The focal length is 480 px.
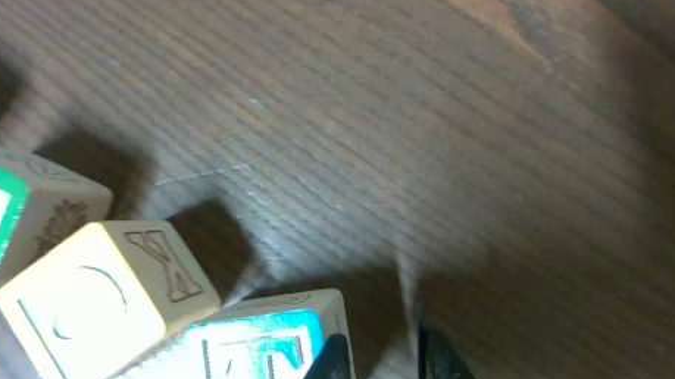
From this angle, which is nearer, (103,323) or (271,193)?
(103,323)

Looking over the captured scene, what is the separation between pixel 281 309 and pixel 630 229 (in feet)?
0.29

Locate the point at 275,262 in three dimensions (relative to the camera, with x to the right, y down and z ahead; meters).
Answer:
(-0.016, 0.020, 0.130)

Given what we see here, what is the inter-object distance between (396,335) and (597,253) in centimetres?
5.6

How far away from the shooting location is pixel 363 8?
5.15 inches

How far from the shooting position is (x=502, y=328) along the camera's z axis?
118 mm

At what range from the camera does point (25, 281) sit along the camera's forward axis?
0.11 meters

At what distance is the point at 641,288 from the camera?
0.11 meters

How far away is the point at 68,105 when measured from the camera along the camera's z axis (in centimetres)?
14.4

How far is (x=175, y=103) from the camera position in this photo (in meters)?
0.14

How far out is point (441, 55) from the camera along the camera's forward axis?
0.414ft

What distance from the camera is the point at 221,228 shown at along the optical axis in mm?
133

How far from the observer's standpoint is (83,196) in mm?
127

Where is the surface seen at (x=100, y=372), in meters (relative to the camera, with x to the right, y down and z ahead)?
(-0.050, 0.039, 0.105)

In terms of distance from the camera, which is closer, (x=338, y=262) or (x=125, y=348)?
(x=125, y=348)

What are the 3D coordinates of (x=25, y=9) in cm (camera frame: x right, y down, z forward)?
(-9.2, -5.3, 14.9)

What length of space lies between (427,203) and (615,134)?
2.01 inches

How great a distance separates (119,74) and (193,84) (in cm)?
2.3

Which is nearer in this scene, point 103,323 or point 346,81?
point 103,323

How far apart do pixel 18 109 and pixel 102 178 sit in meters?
0.03

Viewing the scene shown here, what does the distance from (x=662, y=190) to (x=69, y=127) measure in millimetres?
163
